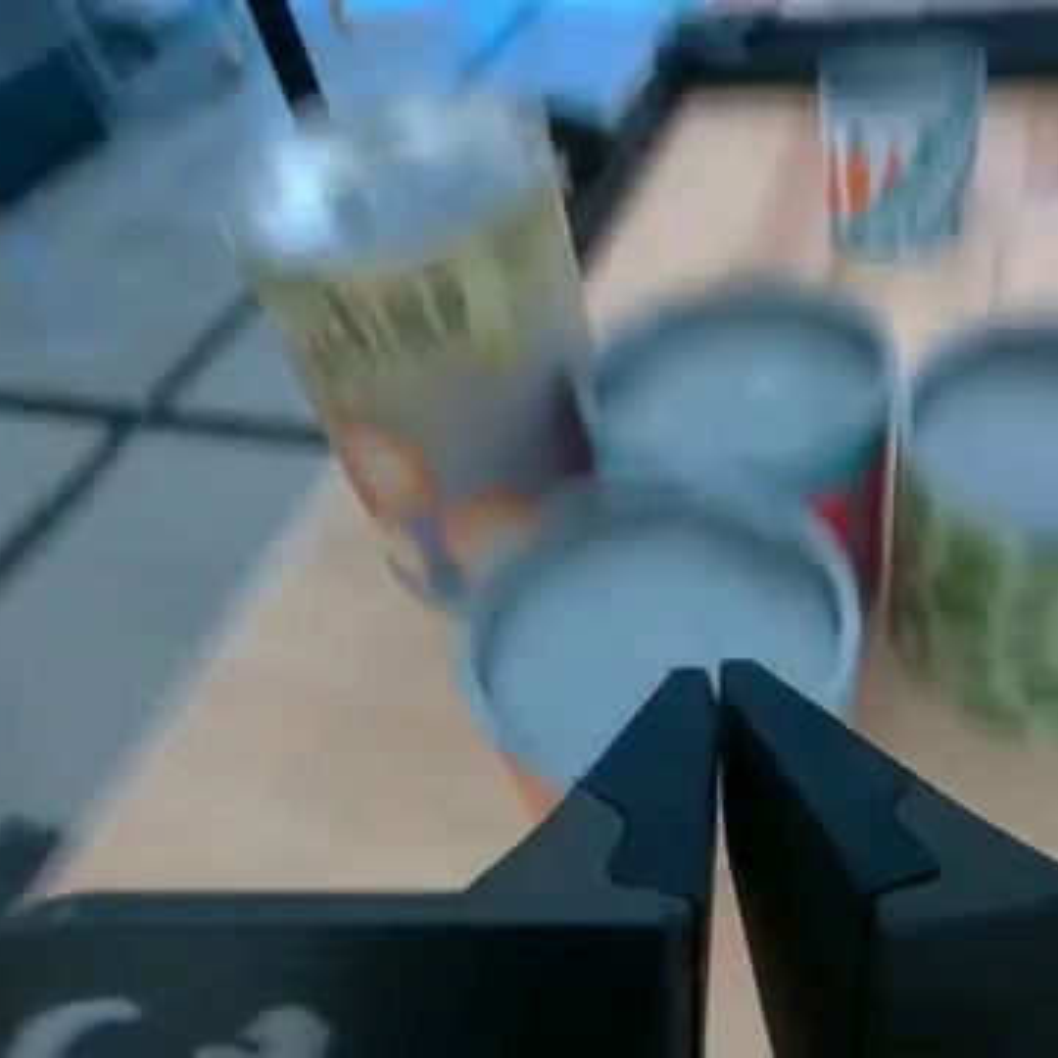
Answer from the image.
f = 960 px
Determine whether the silver-topped can @ (398, 236) is narrower than 11 cm.
yes

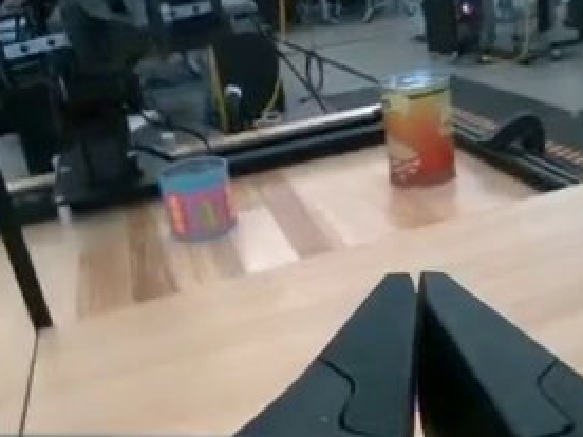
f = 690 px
Determine whether the can @ (419, 112) is narrower than 16 cm.
yes

